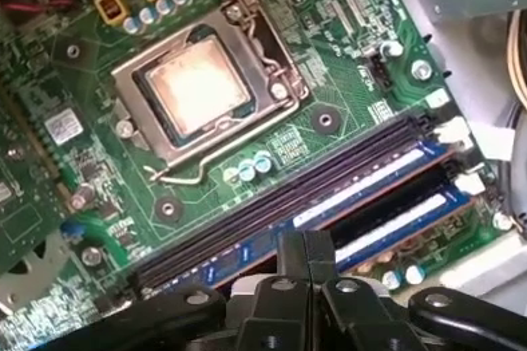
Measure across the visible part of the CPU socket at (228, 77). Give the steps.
True span ≈ 7.2 cm
Edge pixels: (132, 140), (282, 44)
Apparent span = √((282 - 132)² + (140 - 44)²) = 178 px
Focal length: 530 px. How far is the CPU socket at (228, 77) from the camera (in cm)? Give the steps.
Depth = focal length · true span / apparent span = 530 · 7.2 / 178 = 21.4 cm
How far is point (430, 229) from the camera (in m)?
0.222
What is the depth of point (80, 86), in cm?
21.6
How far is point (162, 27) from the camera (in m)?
0.211
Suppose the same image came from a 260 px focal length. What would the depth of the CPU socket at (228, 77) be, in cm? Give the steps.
Depth = focal length · true span / apparent span = 260 · 7.2 / 178 = 10.5 cm
